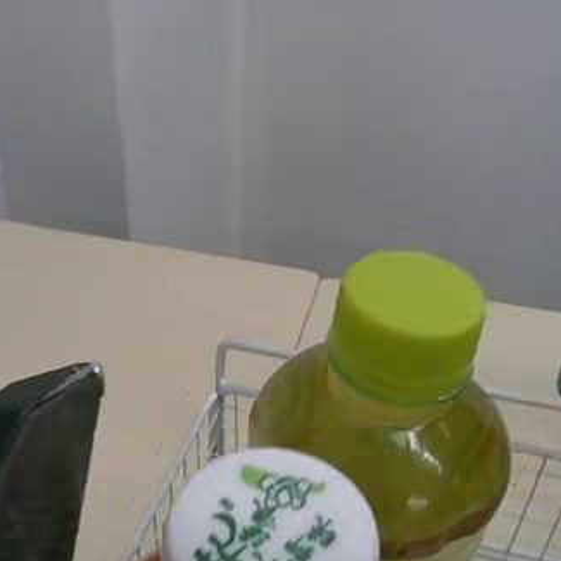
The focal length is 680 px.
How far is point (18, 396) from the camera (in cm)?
8.0
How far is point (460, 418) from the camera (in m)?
0.150
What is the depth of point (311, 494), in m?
0.088
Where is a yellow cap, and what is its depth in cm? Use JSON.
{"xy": [408, 313], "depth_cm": 12.8}
